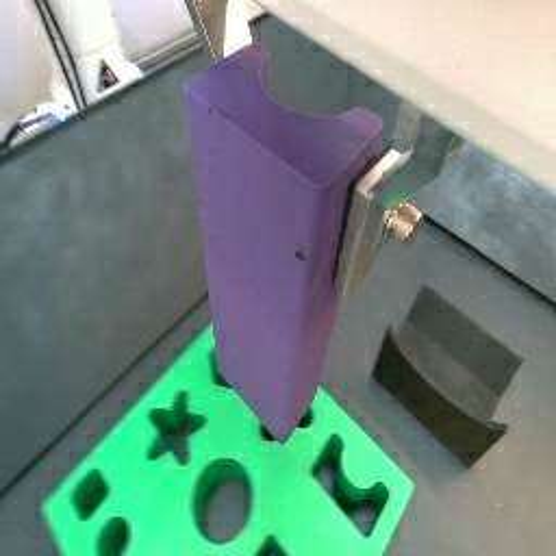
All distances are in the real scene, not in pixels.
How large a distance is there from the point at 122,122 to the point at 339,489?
1.271 feet

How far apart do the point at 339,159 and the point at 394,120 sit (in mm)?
505

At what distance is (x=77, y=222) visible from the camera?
376 millimetres

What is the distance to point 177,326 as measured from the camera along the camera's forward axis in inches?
17.23

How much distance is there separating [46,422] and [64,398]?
2.3cm

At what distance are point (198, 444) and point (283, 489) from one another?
0.275 ft

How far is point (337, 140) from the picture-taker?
0.352 ft

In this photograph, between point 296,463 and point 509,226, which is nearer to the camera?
point 296,463

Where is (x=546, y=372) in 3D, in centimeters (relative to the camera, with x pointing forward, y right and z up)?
(39.9, 32.5, -8.2)

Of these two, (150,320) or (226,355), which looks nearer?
(226,355)

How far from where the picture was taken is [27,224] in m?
0.352

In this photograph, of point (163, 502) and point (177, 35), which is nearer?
point (163, 502)

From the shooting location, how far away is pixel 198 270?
0.450 meters

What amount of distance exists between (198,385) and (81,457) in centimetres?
14.4

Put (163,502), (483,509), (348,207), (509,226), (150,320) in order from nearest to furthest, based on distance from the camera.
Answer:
(348,207) → (163,502) → (483,509) → (150,320) → (509,226)

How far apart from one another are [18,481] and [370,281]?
17.53 inches

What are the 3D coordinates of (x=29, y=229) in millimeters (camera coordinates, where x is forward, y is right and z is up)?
(353, -254, 40)

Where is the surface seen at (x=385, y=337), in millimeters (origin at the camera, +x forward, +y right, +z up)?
(355, 119, -45)

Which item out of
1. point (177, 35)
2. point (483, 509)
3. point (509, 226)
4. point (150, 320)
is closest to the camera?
point (483, 509)

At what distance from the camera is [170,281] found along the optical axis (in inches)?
16.96

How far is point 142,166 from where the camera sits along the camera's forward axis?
414mm

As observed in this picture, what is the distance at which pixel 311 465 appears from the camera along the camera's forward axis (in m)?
0.305

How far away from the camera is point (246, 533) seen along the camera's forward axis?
280 millimetres
